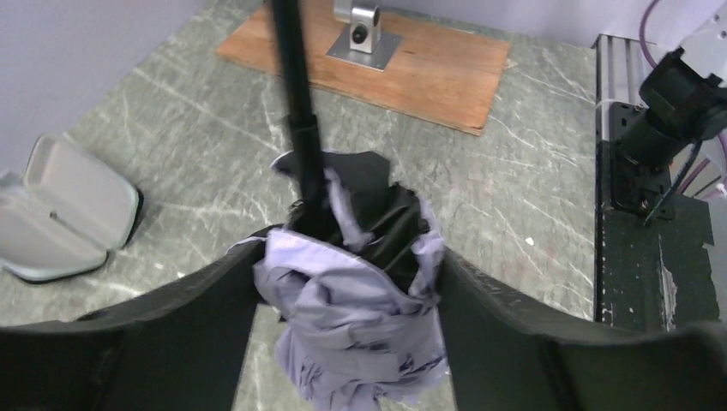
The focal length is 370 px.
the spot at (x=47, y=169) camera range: 45.4 cm
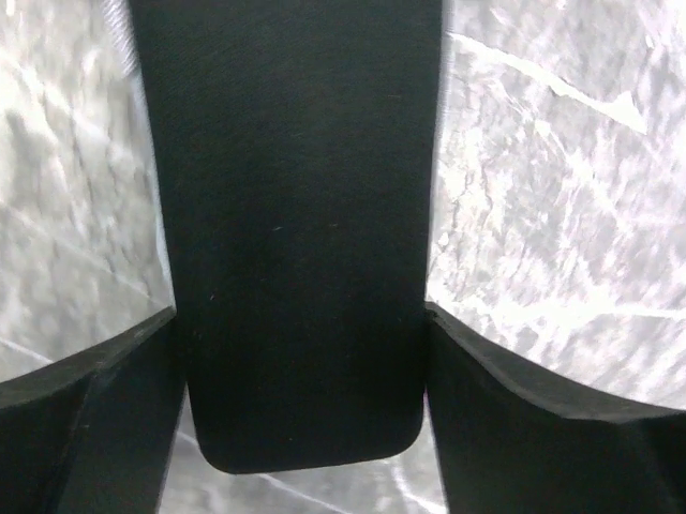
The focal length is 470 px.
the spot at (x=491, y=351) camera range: 10.1 cm
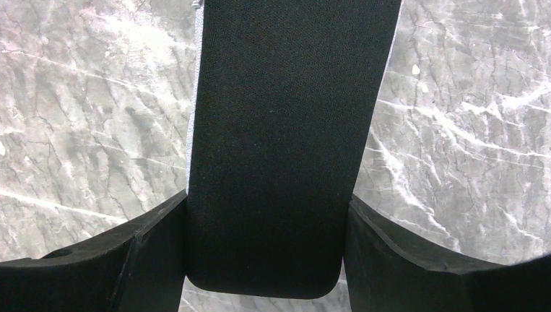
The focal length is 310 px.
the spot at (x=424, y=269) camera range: 6.0 cm
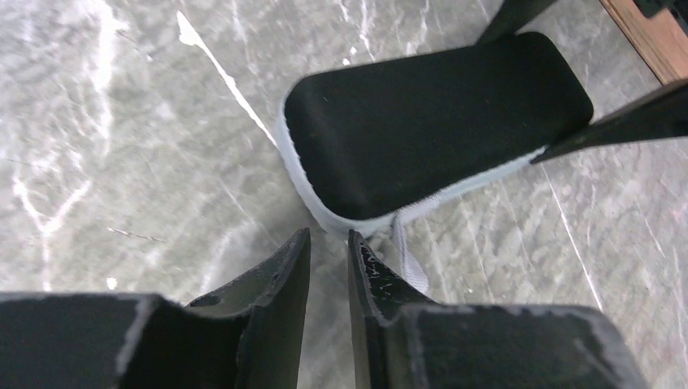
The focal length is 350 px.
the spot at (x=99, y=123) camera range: 17.0 cm
